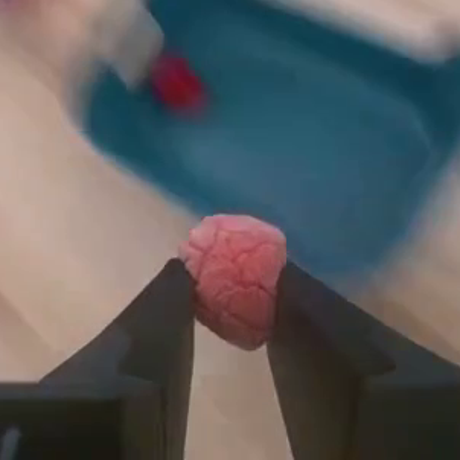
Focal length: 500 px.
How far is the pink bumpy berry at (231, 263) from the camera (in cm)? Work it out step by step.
True size ≈ 2.6 cm
Opposite edges: (217, 335), (241, 215)
Size in the image = √((241 − 217)² + (335 − 215)²) = 122 px
Distance = focal length × true size / size in the image = 500 × 2.6 / 122 = 10.7 cm
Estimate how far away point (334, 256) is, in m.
0.232
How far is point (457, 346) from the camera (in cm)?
20.9
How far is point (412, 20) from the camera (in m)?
0.243
